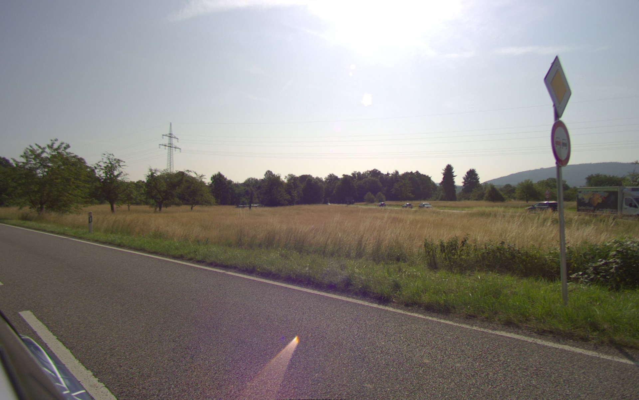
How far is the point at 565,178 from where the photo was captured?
4183 mm

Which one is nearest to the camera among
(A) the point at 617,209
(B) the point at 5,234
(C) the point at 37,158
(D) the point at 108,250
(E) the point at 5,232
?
(D) the point at 108,250

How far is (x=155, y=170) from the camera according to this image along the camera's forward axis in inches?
1967

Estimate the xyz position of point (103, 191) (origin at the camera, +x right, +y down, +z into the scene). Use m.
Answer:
(-26.78, -0.86, 42.10)

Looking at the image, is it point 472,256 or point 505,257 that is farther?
point 472,256

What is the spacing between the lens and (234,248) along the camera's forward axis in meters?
9.98

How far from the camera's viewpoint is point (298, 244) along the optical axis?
9.24 metres

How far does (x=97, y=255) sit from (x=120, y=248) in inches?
45.7

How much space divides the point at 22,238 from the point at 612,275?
18.2m

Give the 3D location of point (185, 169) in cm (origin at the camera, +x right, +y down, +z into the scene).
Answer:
(-2193, -478, 5627)

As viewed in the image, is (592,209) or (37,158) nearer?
(37,158)

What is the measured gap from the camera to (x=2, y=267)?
743cm

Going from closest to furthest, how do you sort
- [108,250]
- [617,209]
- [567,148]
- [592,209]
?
1. [567,148]
2. [108,250]
3. [617,209]
4. [592,209]

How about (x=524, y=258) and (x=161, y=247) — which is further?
(x=161, y=247)

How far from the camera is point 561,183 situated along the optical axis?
14.0 ft

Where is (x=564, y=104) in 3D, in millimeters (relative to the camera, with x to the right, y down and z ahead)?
(3203, -1176, 4247)

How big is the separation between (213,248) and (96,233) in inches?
298

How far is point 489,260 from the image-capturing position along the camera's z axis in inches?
265

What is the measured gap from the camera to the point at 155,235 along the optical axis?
12963mm

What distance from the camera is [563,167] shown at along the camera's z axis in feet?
13.9

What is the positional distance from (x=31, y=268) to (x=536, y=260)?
1051 centimetres

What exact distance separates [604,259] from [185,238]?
446 inches

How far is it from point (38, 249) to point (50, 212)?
21644mm
